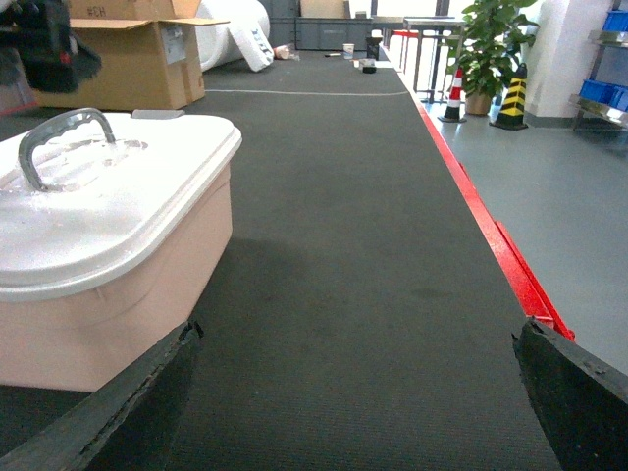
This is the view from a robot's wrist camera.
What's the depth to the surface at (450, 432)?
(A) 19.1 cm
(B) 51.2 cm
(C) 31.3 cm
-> (C)
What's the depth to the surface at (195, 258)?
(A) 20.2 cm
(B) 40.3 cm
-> (B)
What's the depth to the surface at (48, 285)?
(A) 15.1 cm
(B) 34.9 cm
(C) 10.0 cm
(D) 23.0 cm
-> (D)
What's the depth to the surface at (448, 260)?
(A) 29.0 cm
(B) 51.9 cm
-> (B)
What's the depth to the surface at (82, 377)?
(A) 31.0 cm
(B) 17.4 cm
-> (A)
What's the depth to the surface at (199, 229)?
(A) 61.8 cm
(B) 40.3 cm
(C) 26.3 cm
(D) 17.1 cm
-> (B)
